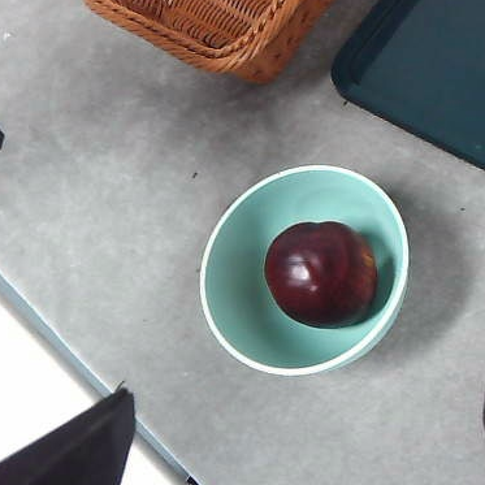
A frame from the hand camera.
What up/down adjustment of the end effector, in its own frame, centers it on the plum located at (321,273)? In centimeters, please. Down 4.2cm
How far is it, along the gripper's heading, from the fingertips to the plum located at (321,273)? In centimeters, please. Approx. 17.8cm
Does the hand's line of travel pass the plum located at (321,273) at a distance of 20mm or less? Nope
